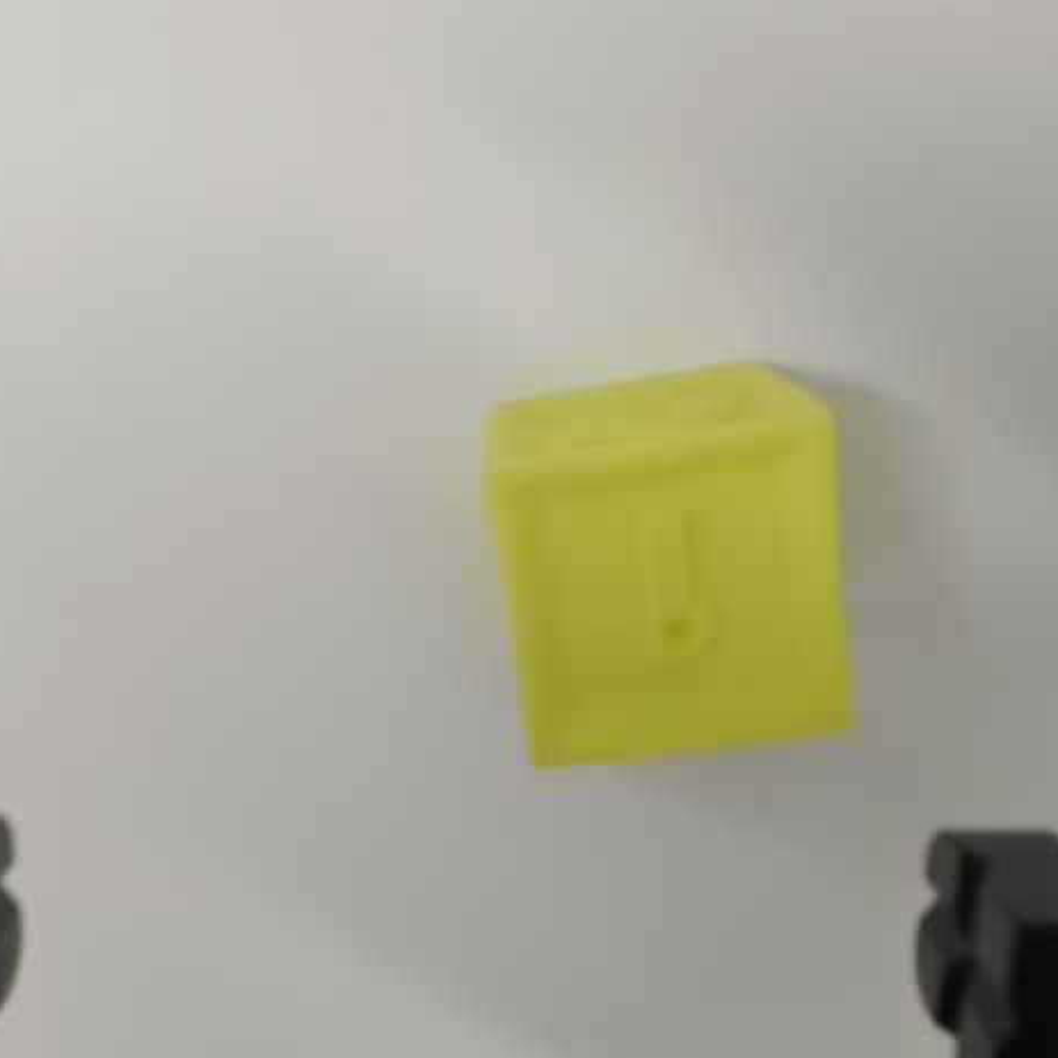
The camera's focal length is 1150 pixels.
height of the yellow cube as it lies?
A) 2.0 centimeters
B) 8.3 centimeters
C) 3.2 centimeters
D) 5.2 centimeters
D
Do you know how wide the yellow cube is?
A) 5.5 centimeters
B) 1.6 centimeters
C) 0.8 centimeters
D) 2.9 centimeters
A
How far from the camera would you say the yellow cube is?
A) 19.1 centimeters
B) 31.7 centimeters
A
